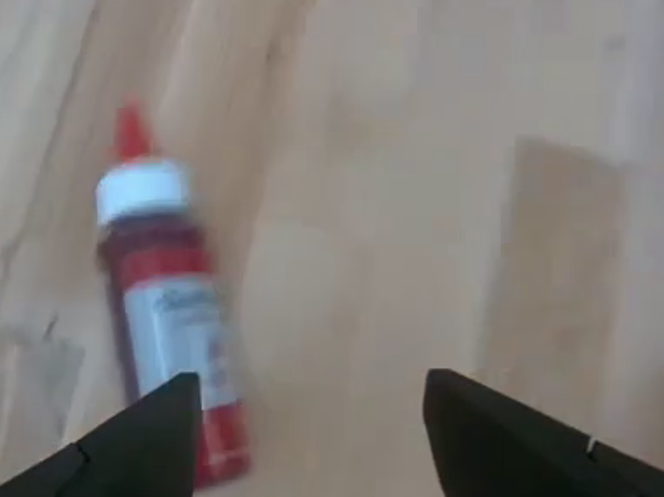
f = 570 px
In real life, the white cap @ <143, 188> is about 27 mm long.
